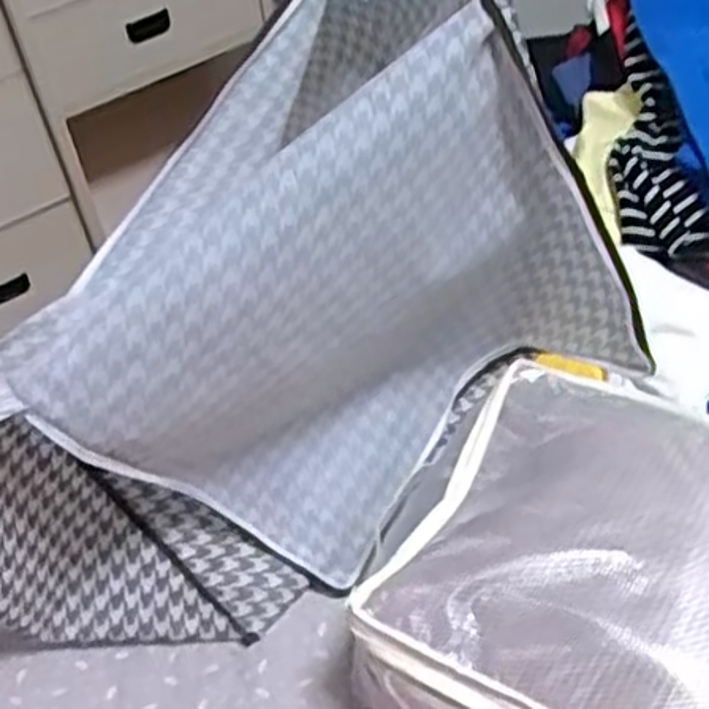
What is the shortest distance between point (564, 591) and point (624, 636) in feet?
0.170

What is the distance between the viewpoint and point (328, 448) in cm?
95.9

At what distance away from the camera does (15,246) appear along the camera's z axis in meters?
1.693

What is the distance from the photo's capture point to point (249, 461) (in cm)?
93.0

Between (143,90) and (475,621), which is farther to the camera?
(143,90)

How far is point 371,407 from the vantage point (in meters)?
0.970

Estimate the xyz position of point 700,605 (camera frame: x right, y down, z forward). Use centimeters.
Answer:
(24.0, 17.5, 69.9)

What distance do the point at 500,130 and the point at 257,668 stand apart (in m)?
0.508

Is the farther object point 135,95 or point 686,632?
point 135,95

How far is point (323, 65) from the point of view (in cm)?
113.6

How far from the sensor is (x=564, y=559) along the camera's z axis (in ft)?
2.419

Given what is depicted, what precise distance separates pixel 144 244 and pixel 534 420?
35.7 cm

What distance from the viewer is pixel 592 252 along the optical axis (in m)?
0.884

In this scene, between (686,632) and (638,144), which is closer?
(686,632)

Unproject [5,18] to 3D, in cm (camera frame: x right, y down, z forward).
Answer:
(-48.6, -46.8, 142.6)

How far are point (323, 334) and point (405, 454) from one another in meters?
0.227

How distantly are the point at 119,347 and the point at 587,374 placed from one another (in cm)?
44.0

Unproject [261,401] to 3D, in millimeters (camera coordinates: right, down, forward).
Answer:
(-77, 39, 835)

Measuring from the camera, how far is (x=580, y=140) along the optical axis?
44.30 inches

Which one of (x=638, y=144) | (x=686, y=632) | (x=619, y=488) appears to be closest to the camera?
(x=686, y=632)

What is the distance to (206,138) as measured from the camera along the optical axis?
870 mm

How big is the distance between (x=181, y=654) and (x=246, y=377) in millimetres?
295

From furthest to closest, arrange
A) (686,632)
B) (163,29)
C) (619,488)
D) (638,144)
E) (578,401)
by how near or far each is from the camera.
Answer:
(163,29)
(638,144)
(578,401)
(619,488)
(686,632)
